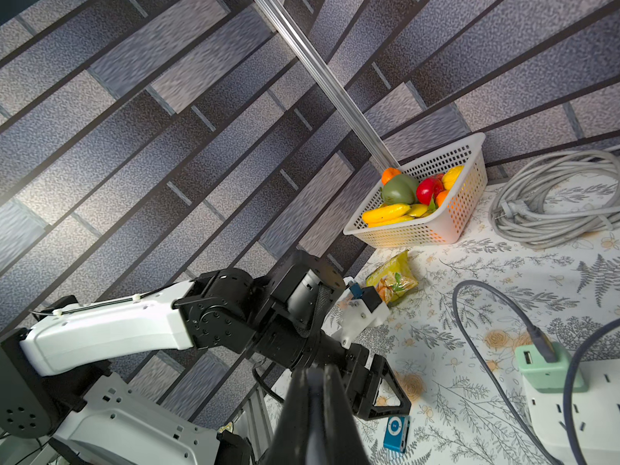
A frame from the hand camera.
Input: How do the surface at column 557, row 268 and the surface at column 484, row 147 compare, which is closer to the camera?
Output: The surface at column 557, row 268.
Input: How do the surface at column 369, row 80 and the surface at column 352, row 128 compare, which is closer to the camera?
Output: The surface at column 369, row 80.
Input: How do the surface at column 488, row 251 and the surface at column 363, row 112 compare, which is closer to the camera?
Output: The surface at column 488, row 251.
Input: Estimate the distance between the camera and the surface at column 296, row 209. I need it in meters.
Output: 0.775 metres.
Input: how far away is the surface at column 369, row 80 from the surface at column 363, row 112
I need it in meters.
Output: 0.105 metres.
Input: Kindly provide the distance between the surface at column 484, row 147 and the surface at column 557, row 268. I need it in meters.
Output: 0.333 metres.
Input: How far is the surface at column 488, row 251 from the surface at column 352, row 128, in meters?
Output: 0.531 metres.
